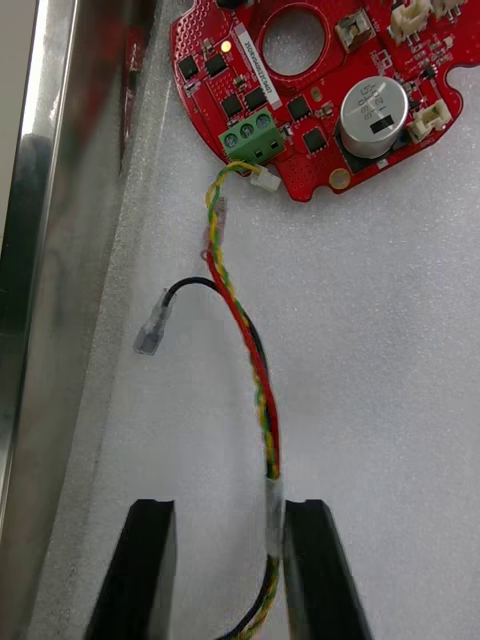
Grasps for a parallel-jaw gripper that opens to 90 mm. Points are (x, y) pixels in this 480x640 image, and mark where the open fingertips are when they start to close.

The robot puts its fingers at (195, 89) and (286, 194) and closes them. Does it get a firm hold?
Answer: No

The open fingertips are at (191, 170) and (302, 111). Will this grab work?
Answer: Yes

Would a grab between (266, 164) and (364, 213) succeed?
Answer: No

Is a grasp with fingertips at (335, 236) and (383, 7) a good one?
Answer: Yes

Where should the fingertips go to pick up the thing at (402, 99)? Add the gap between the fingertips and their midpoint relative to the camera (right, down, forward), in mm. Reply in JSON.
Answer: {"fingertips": [[300, 119], [444, 137]], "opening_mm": 39, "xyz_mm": [38, -53, 108]}

